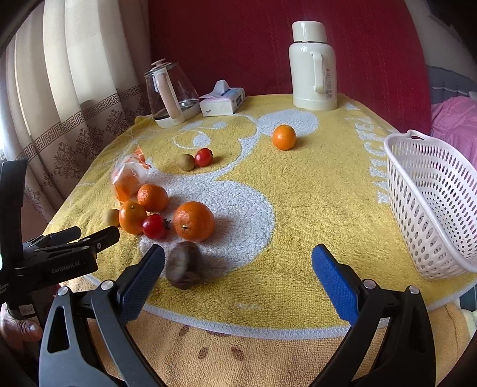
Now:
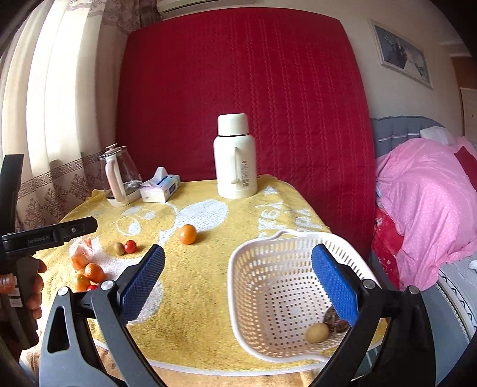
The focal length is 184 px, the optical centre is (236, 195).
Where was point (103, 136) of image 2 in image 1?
[138, 67]
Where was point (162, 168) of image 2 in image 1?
[223, 81]
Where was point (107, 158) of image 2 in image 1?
[156, 72]
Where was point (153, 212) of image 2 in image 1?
[222, 122]
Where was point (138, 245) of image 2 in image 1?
[213, 155]
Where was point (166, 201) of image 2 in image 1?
[234, 113]
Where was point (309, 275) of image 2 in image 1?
[430, 191]
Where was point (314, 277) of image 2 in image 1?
[433, 195]
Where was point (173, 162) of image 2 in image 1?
hidden
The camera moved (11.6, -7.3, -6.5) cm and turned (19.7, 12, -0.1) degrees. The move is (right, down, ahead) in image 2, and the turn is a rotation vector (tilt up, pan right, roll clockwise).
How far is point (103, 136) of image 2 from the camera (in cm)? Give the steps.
Same point in image 1: (138, 67)
Lens distortion: too large to triangulate
Depth by eye ≈ 92.3 cm
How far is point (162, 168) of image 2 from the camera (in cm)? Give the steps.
Same point in image 1: (223, 81)
Lens distortion: too large to triangulate
Depth by eye ≈ 62.2 cm
